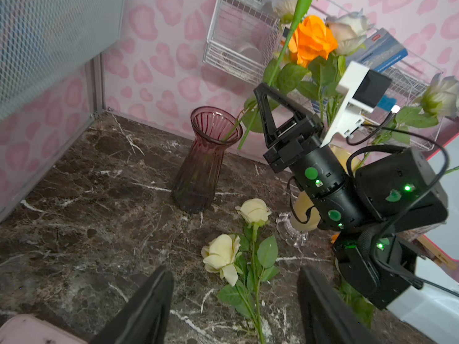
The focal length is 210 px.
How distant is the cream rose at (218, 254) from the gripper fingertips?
~32.3 centimetres
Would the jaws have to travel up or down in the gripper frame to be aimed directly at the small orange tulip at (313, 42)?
up
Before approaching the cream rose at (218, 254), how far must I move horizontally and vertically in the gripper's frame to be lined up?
3.2 centimetres to the left; 24.2 centimetres down
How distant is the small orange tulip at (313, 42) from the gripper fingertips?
~28.2 centimetres
